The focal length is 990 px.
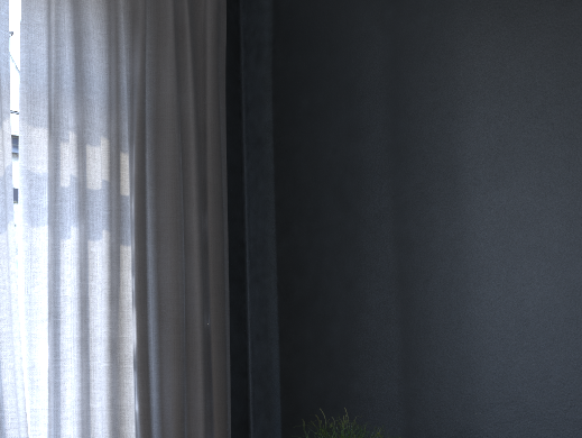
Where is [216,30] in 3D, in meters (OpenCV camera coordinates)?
(-0.30, -0.77, 4.17)

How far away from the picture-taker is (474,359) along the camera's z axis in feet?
11.2

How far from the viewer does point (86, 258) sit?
140 inches

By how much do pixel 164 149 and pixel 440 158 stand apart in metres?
1.07

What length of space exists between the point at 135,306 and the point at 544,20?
5.73 feet

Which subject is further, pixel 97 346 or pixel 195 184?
pixel 195 184

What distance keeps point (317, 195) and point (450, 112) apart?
71 centimetres

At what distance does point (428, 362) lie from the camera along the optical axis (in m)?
3.56

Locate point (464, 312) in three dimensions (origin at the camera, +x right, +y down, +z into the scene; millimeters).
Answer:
(609, 328, 3477)

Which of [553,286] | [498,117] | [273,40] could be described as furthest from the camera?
[273,40]

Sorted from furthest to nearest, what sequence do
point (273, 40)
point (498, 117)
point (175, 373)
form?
point (273, 40), point (175, 373), point (498, 117)

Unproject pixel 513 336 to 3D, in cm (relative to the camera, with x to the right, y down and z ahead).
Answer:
(74, 39, 332)

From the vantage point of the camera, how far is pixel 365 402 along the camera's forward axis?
376cm

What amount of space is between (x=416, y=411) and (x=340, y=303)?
0.57 meters

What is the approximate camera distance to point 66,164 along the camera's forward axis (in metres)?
3.57

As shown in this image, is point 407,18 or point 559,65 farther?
point 407,18

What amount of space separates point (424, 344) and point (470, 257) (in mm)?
362

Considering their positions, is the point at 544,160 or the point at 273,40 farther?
the point at 273,40

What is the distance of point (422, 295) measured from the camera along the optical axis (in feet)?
11.9

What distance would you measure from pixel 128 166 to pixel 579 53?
1.64m

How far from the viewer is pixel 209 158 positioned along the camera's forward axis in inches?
159

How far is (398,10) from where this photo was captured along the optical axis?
12.7 ft

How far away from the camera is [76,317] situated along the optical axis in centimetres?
354
